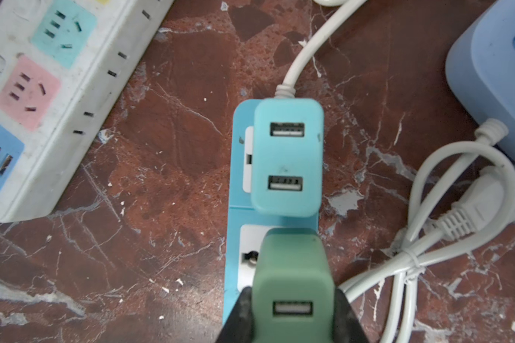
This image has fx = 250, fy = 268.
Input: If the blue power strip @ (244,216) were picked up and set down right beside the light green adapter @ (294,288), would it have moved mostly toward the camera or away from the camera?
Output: toward the camera
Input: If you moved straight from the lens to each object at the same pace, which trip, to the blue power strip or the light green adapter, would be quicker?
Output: the light green adapter
